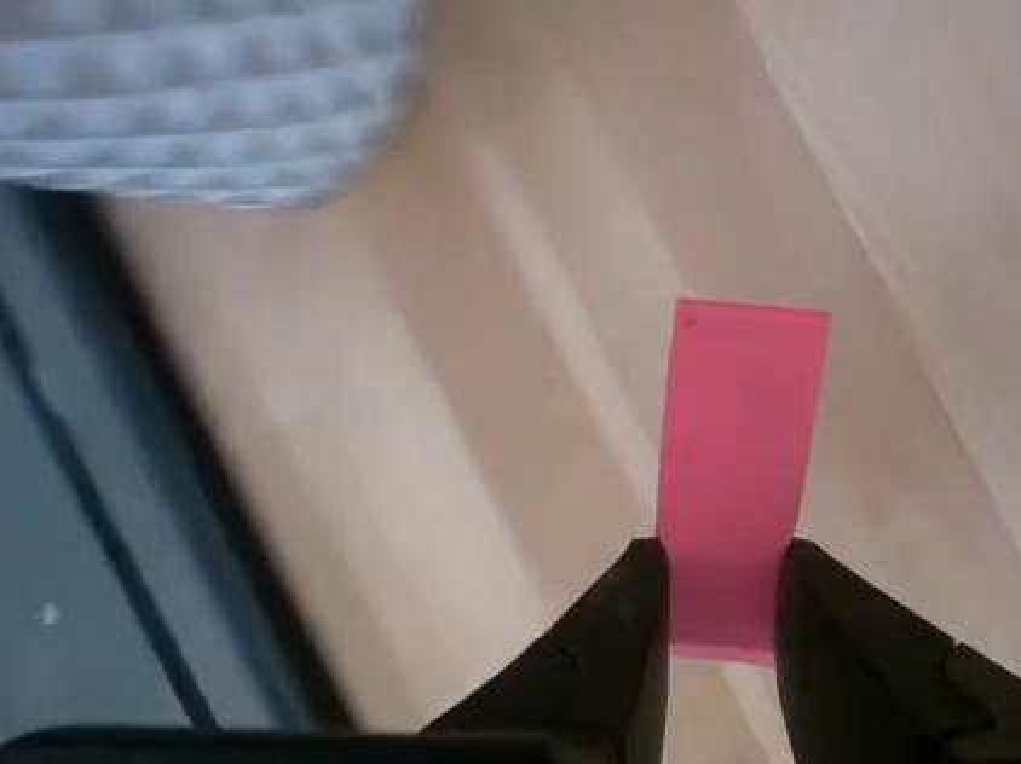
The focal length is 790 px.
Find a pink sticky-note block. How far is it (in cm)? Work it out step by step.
Position in the image: (746, 363)
Opposite edges: (710, 655), (754, 305)
Size in pixels = √((754 - 710)² + (655 - 305)²) = 353 px
Actual size ≈ 4.4 cm
Depth = focal length × actual size / size in pixels = 790 × 4.4 / 353 = 9.8 cm
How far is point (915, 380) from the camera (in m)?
0.202
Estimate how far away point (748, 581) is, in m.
0.099
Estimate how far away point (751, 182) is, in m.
0.206
